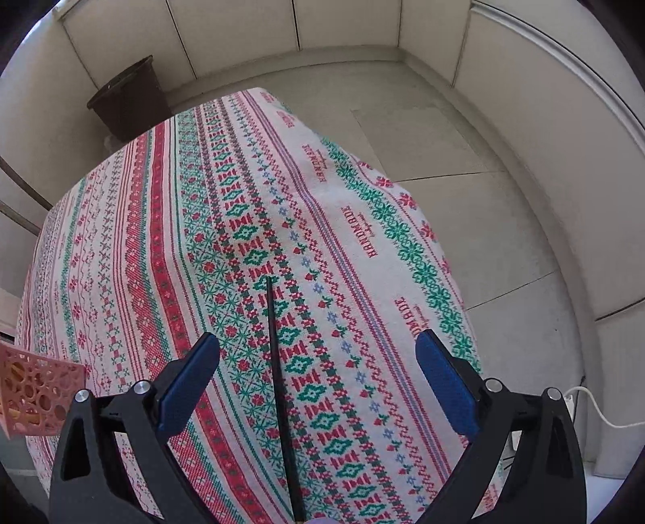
The spot at pixel <359, 197> lies at a distance from the tablecloth at <331, 169> of about 0.04 meters.
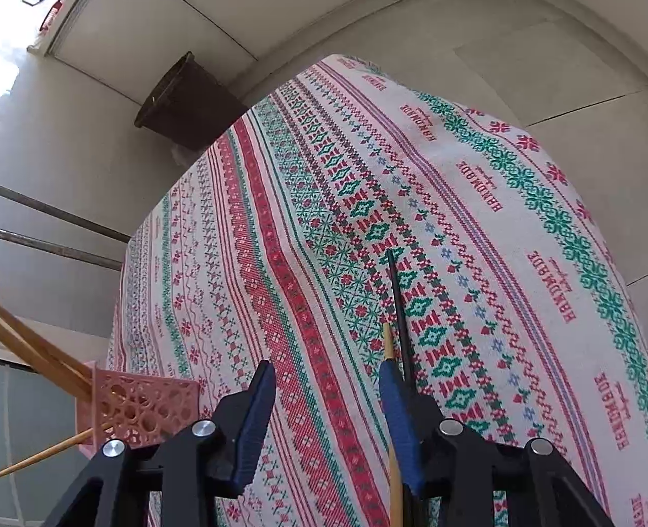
The wooden chopstick at <387, 342> lies at a distance from the dark bin at <181, 104> of about 0.80 meters.
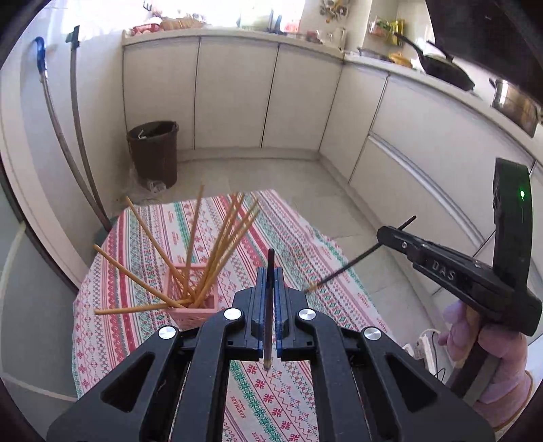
The pale sticks at <217, 245> lies at a distance from the bench at <299, 245> of about 0.24 meters.
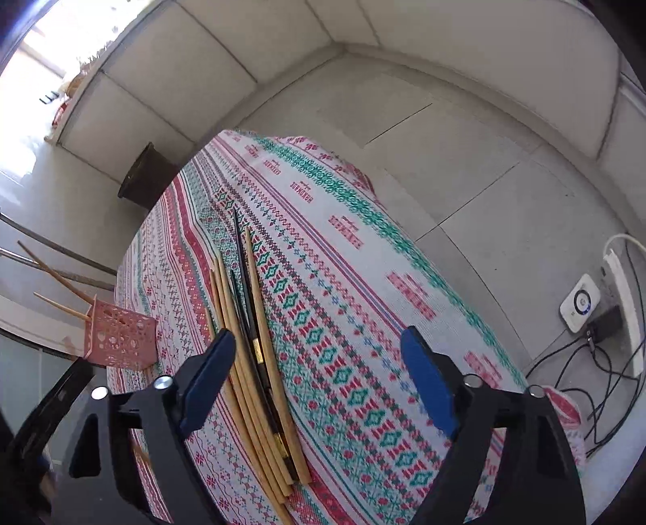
The loose chopsticks at <259, 364> lies at a distance from the spot at pixel <414, 146> of about 0.55 meters.
